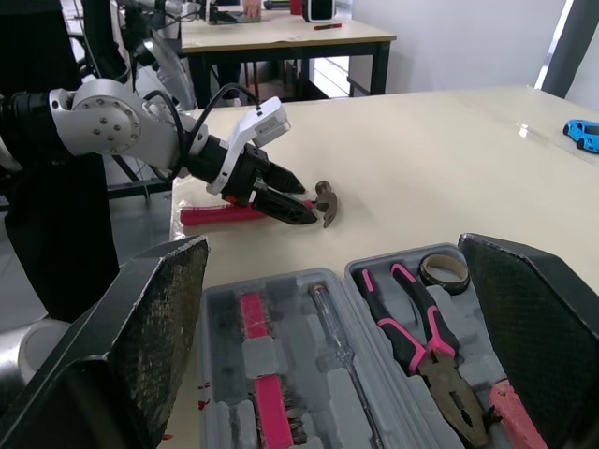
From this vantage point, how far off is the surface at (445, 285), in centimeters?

Roughly 30.8 cm

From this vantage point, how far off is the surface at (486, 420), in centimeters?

Roughly 22.3 cm

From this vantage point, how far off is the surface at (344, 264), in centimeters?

Roughly 35.1 cm

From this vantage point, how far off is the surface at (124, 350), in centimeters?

Roughly 5.8 cm

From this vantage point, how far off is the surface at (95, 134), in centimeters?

Roughly 32.2 cm

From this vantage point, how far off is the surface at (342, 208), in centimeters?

Roughly 42.8 cm

